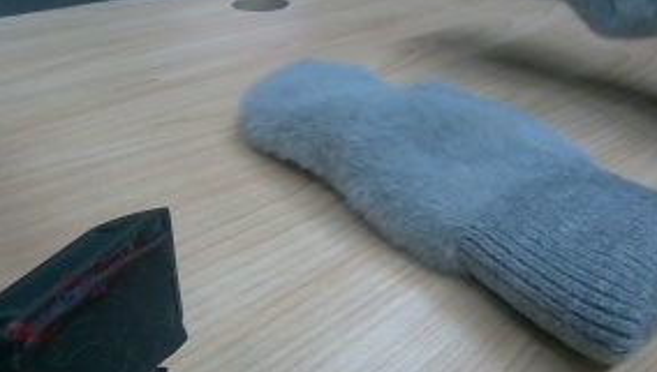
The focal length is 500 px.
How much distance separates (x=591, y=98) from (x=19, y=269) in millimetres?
312

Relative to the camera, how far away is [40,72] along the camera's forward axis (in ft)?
1.114

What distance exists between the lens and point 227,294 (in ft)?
0.574

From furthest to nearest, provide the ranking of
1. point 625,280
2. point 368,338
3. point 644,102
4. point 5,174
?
point 644,102 > point 5,174 > point 368,338 > point 625,280

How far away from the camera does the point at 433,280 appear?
177 mm

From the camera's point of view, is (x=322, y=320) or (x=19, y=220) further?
(x=19, y=220)

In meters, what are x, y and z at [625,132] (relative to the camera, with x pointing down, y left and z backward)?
(-0.030, -0.166, -0.267)

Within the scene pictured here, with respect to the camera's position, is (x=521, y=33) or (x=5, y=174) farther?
(x=521, y=33)

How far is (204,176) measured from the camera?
0.776 feet

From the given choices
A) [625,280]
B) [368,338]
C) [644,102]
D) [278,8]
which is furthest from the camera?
[278,8]

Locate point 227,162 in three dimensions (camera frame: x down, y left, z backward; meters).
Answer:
(-0.011, 0.047, -0.246)

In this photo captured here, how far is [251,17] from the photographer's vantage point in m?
0.434

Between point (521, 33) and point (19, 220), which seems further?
point (521, 33)

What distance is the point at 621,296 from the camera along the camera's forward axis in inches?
5.10

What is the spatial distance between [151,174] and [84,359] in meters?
0.183

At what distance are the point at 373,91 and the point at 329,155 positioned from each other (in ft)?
0.146

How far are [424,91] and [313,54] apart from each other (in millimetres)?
149

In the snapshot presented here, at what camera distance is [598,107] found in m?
0.294

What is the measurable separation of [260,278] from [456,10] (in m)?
0.362

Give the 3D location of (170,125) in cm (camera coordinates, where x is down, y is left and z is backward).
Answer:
(-3.2, 8.4, -27.8)

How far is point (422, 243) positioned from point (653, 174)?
0.139 meters

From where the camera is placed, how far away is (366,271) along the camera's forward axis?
0.183 m

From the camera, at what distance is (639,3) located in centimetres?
25.4
